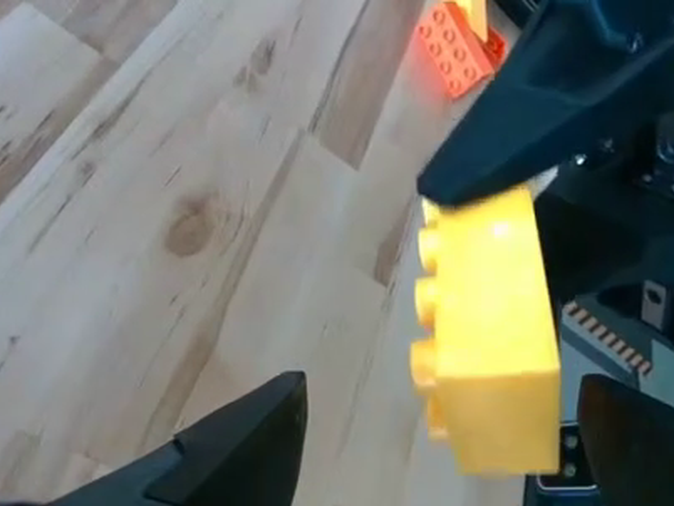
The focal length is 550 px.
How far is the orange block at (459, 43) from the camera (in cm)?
42.4
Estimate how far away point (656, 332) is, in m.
0.180
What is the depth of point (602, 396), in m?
0.098
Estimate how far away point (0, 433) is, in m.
0.193
